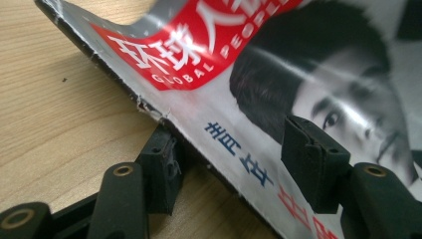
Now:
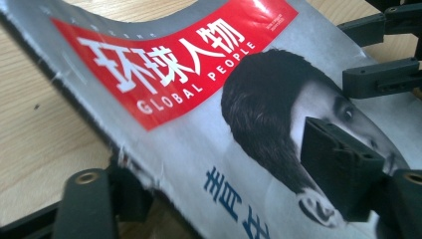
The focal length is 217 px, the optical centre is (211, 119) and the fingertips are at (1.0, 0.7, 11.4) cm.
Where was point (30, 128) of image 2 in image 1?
[58, 98]
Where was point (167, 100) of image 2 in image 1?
[178, 79]
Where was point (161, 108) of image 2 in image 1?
[172, 82]
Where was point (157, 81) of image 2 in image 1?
[170, 66]
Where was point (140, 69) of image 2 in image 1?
[156, 59]
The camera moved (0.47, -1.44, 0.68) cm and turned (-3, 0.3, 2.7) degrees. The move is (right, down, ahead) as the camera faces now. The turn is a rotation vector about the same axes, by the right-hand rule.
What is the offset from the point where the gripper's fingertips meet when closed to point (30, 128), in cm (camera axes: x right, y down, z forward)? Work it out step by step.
Match in image 1: (58, 98)
Lens distortion: small
Corrected for the turn = (58, 98) rotated by (3, -0.3, -2.7) degrees = (54, 94)
Disparity in y = 94 - 128 = -34 px
Pixels from centre = 94 - 119 = -25 px
Depth = (focal length * move down - pixels from centre * move ahead) / disparity = (217 * (-1.44) - (-25) * 0.68) / (-34) = (-312.48 - (-17)) / (-34) = -295.48 / (-34) = 8.7 cm
Right of the camera = (x - centre x) * depth / focal length = (30 - 211) * 8.7 / 217 = -7.3 cm
Down from the camera = (y - centre y) * depth / focal length = (128 - 119) * 8.7 / 217 = 0.4 cm
From the fingertips = (right, down, depth) - fingertips = (-7.3, 0.4, 8.7) - (1.0, 0.7, 11.4) = (-8.3, -0.3, -2.7) cm
Between the fingers? no
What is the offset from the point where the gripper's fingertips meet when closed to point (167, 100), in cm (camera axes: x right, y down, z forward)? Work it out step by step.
Match in image 1: (178, 79)
Lens distortion: small
Corrected for the turn = (178, 79) rotated by (3, -0.3, -2.7) degrees = (174, 69)
Disparity in y = 69 - 100 = -31 px
Pixels from centre = 69 - 119 = -50 px
Depth = (focal length * move down - pixels from centre * move ahead) / disparity = (217 * (-1.44) - (-50) * 0.68) / (-31) = (-312.48 - (-34)) / (-31) = -278.48 / (-31) = 9.0 cm
Right of the camera = (x - centre x) * depth / focal length = (167 - 211) * 9.0 / 217 = -1.8 cm
Down from the camera = (y - centre y) * depth / focal length = (100 - 119) * 9.0 / 217 = -0.8 cm
From the fingertips = (right, down, depth) - fingertips = (-1.8, -0.8, 9.0) - (1.0, 0.7, 11.4) = (-2.8, -1.5, -2.4) cm
Between the fingers? no
